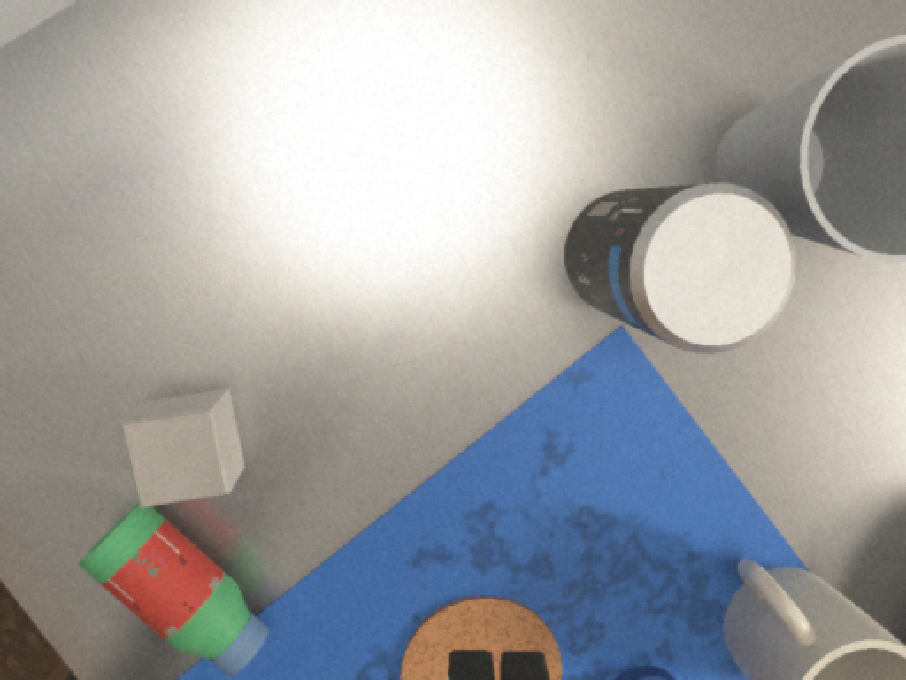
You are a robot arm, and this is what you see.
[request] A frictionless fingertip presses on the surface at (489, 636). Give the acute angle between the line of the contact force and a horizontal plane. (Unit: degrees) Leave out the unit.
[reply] 90
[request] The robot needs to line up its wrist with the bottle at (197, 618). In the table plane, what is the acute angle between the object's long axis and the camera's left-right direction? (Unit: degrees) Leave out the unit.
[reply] 47
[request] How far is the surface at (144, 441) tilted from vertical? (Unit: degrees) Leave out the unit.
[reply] 90
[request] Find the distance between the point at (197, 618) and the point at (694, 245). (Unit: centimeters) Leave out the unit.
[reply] 29
